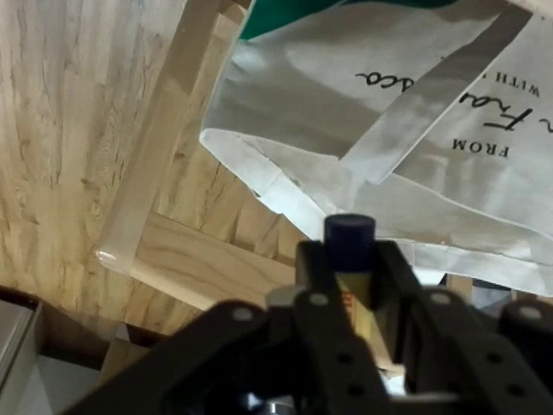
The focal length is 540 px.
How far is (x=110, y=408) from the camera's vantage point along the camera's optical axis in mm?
89

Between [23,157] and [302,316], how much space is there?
2110 mm

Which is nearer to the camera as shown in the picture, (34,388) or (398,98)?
(398,98)

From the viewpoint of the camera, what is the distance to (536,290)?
19.49 inches

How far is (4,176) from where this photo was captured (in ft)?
6.99

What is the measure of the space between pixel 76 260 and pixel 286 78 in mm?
2536

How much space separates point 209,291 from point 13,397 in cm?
363.8

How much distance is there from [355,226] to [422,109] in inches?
8.95

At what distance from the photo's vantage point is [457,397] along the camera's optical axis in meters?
0.10

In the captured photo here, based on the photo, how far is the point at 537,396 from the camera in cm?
8.9

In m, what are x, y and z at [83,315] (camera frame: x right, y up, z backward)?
(-1.258, -0.703, -3.434)

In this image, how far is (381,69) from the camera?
43.3 centimetres

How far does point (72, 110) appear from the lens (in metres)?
1.73

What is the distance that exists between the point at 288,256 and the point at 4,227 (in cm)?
239.4

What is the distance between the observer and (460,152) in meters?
0.42

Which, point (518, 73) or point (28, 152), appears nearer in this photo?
point (518, 73)

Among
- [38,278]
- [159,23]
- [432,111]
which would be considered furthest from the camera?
[38,278]

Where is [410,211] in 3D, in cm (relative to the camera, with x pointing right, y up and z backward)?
(13.3, -0.4, -54.4)

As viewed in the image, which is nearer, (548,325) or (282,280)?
(548,325)

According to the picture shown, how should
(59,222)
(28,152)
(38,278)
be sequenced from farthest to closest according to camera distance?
(38,278)
(59,222)
(28,152)

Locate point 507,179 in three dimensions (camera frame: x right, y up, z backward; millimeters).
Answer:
(170, 20, -407)

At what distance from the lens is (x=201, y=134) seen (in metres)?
0.41

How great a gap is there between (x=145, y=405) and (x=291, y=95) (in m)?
0.36
